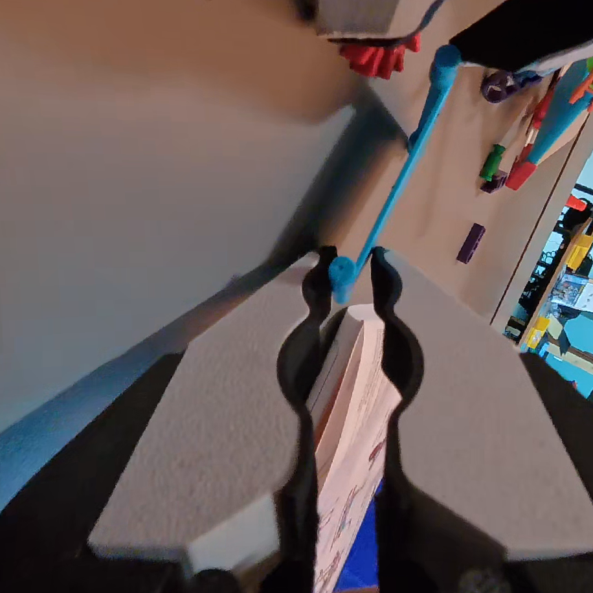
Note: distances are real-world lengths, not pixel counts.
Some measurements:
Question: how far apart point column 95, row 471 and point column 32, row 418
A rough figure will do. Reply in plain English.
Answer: They're about 3 centimeters apart.

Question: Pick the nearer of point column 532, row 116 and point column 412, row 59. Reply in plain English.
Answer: Point column 412, row 59 is closer to the camera.

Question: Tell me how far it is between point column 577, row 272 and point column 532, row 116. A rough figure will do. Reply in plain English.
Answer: My estimate is 492 centimeters.

